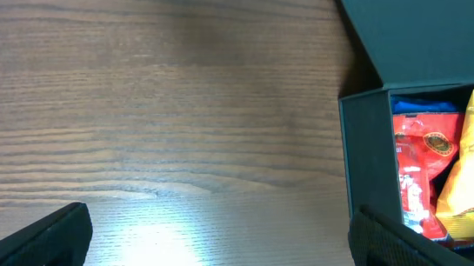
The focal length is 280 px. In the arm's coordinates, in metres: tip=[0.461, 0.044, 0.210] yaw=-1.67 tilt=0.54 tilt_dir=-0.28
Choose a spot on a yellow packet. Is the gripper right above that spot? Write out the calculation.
Yellow packet: pixel (465, 200)
Where the gripper would land: (195, 163)
Offset right in the image ≈ 0.273 m
Offset up in the image ≈ -0.032 m
Image right, in the arm's axes = (cos(yaw), sin(yaw)) = (cos(-1.67), sin(-1.67)) = (-0.099, -0.995)
Image up, in the arm's axes = (-sin(yaw), cos(yaw)) = (0.995, -0.099)
Move = offset right × image right + offset up × image up = 0.273 × (-0.099, -0.995) + (-0.032) × (0.995, -0.099) = (-0.059, -0.268) m
Goal = tip + move = (0.461, 0.044) + (-0.059, -0.268) = (0.402, -0.224) m
Distance to move = √((-0.059)² + (-0.268)²) = 0.274 m
Lined up (within 0.02 m)? 0.274 ≥ 0.02, so no
